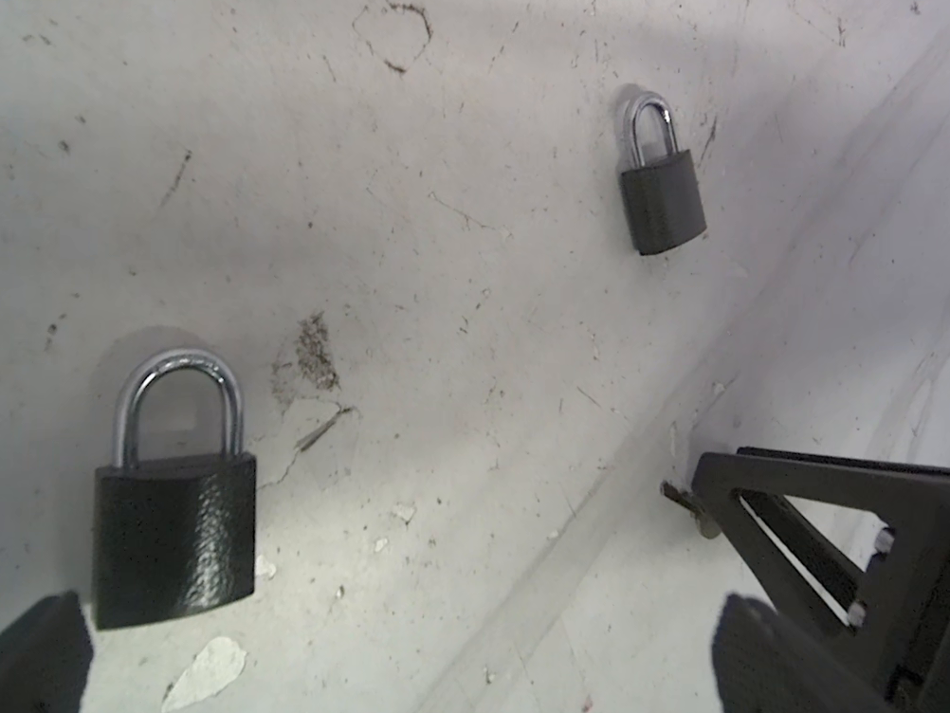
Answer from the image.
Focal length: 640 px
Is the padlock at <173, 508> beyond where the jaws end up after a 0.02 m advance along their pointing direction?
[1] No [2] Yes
2

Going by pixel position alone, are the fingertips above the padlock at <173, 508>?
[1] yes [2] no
2

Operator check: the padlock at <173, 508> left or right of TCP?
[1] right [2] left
2

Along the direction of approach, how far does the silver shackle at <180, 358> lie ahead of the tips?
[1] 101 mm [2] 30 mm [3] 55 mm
3

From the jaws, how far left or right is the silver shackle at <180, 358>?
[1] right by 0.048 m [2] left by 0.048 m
2

